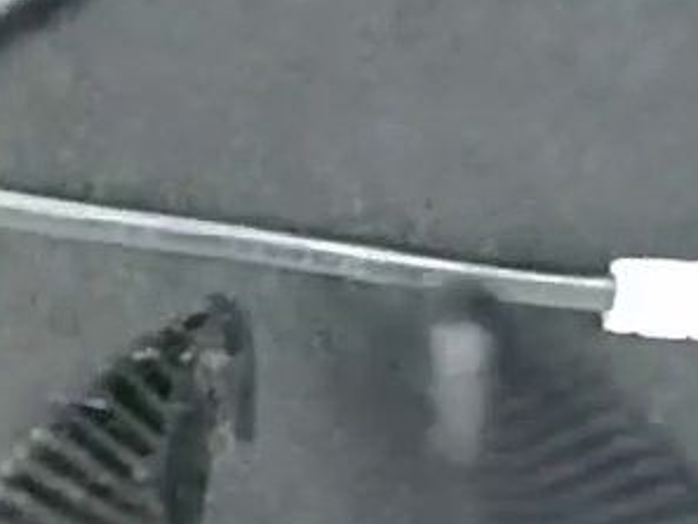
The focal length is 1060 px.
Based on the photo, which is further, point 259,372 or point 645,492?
point 259,372

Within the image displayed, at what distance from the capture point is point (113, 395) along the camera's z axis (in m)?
0.111

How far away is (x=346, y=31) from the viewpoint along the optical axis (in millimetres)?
127

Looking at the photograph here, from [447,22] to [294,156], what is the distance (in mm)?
25

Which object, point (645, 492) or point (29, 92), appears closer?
point (645, 492)

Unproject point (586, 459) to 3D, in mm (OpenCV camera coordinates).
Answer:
(22, 18, 100)

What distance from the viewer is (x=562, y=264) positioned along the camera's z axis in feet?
0.479

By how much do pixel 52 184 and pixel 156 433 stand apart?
42 mm

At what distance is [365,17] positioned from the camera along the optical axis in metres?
0.126

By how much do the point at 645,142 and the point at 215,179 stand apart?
5.6cm

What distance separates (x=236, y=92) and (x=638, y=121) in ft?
0.169

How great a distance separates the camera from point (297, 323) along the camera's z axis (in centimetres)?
14.6

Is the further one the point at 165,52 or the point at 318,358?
the point at 318,358

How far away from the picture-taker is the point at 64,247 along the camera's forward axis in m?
0.137

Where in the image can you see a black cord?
(66, 217)

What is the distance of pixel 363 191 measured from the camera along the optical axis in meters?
0.137

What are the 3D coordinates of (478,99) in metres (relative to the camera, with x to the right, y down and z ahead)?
(0.016, -0.020, 0.133)

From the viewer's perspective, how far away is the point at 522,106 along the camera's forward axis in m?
0.134
